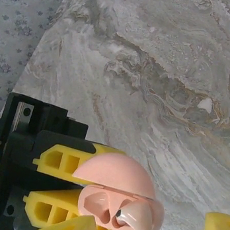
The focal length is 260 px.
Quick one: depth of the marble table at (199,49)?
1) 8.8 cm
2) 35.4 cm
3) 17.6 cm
2
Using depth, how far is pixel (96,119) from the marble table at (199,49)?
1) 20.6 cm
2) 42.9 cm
1
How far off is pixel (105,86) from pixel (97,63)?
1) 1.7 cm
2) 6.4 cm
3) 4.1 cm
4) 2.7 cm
2
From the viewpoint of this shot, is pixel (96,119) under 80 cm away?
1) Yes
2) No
1
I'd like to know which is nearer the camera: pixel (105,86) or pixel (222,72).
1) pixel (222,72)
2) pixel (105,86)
1
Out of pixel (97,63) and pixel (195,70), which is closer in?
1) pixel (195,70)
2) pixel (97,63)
1
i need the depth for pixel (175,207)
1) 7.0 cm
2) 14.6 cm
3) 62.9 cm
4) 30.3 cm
4
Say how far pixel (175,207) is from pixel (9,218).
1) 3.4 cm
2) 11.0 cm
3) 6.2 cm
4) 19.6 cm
4
